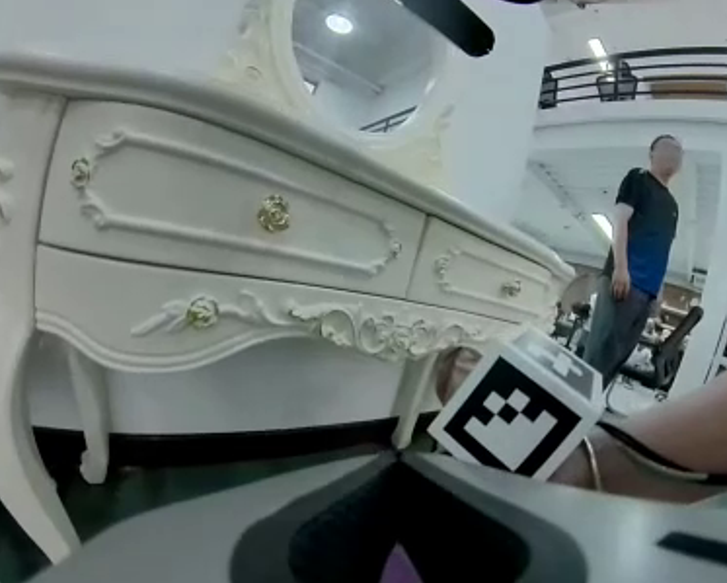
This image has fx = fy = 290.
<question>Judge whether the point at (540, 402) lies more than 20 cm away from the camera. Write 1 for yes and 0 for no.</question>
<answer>0</answer>
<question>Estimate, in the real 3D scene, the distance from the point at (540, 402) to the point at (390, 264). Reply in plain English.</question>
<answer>26.4 cm</answer>
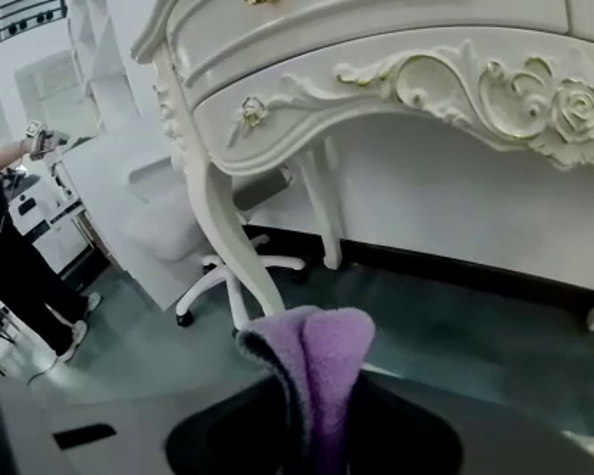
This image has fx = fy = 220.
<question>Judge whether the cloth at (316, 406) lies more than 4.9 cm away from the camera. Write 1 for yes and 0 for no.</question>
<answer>1</answer>
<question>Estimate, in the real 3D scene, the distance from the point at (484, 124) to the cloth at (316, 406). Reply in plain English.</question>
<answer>19.5 cm</answer>
